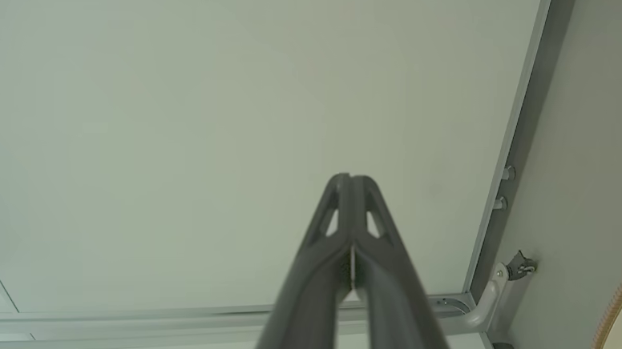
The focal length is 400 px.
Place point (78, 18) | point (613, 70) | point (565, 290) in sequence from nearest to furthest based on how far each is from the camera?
point (613, 70) < point (78, 18) < point (565, 290)

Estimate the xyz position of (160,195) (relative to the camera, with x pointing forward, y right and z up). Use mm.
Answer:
(849, -314, -44)

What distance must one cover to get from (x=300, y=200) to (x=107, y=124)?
40.7cm

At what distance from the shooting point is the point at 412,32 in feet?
2.21

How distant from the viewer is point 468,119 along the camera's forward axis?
0.77 m

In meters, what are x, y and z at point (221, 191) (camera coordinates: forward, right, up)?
(0.853, -0.189, -0.036)

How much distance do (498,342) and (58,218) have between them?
106.9 centimetres

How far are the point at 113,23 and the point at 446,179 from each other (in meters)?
0.71

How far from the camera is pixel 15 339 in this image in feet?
3.10

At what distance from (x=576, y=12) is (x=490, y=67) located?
0.17 metres

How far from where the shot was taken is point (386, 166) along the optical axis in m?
0.83

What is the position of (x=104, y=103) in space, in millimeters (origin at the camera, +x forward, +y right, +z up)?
(736, -378, 131)

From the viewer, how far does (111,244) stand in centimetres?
91.3

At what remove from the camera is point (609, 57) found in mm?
580

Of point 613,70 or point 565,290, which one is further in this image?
point 565,290

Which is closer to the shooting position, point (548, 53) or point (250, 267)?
point (548, 53)

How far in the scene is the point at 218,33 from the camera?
679 mm

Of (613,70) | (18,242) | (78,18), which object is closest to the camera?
(613,70)

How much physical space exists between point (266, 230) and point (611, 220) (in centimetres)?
66.6

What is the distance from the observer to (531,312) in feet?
2.80

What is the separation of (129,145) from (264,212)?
11.97 inches

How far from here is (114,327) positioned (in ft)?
3.18

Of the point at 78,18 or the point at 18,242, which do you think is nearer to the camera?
the point at 78,18
